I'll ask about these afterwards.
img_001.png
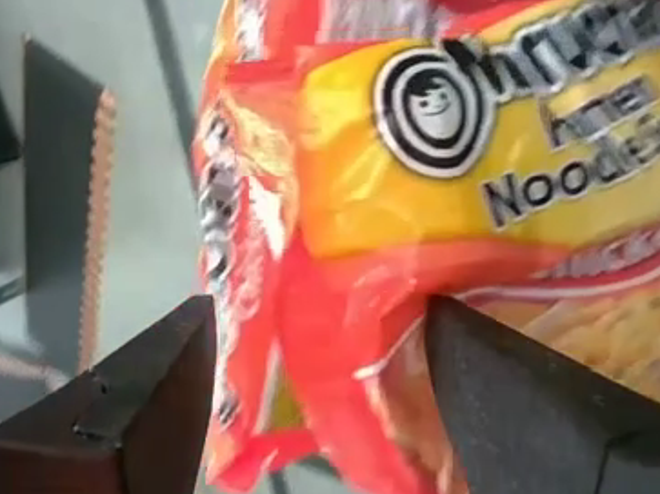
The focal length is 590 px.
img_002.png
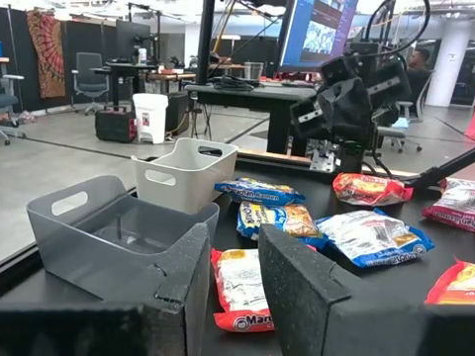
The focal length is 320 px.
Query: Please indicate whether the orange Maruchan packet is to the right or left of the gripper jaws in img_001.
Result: Right
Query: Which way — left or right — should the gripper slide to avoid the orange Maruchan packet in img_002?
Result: Left
